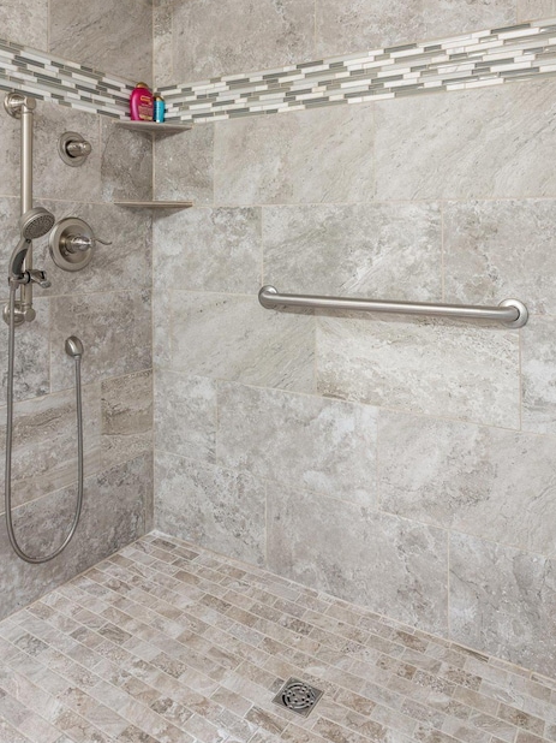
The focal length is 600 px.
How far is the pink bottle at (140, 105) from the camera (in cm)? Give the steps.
Edge pixels: (141, 83), (141, 122)
Actual size ≈ 13.5 cm
Size in the image = 122 - 83 = 39 px
Distance from the camera = focal length * actual size / size in the image = 600 * 13.5 / 39 = 207.7 cm
